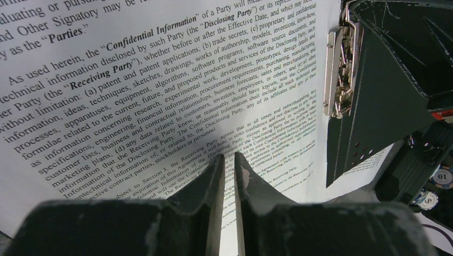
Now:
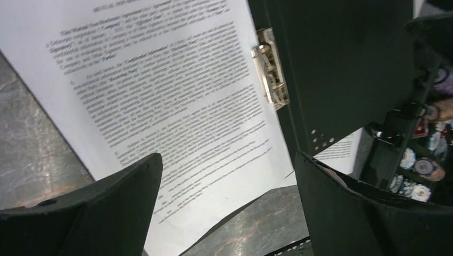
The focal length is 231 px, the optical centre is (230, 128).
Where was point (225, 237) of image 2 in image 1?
out of view
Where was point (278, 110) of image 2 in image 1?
[330, 123]
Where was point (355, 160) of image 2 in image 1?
[380, 169]
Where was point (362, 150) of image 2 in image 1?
[389, 158]
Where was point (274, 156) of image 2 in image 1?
[311, 179]
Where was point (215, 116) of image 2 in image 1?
[255, 140]
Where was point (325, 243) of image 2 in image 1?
on the gripper
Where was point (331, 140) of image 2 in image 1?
[369, 152]
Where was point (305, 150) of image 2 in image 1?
[343, 167]
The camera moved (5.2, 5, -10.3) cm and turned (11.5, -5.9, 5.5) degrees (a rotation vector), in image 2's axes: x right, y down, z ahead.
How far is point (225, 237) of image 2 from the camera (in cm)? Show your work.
Match in image 1: out of view, so can't triangulate
Depth by eye ≈ 30.3 cm
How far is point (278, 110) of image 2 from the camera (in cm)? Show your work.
Match in image 1: (330, 123)
Lens distortion: small
Corrected for the turn = (330, 123) rotated by (-11.5, 5.9, -5.5) degrees = (362, 159)
Disparity in x = 362 - 278 = 84 px
Pixels from centre = 362 - 230 = 132 px
Depth = (focal length · move right - pixels from centre · move ahead) / disparity = (231 · 5.2 - 132 · (-10.3)) / 84 = (1201.2 - (-1359.6)) / 84 = 2560.8 / 84 = 30.5 cm
